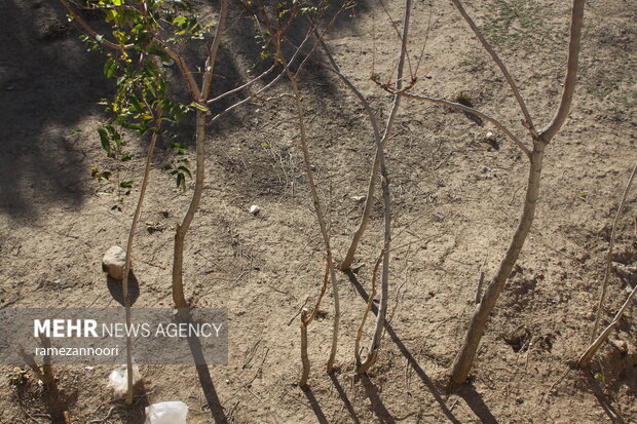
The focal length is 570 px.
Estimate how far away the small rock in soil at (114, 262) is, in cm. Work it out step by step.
Edges: (114, 245), (114, 279)
Physical span: about 19.8 cm
Span in the image = 279 - 245 = 34 px
Depth = focal length * physical span / span in the image = 570 * 19.8 / 34 = 331.9 cm
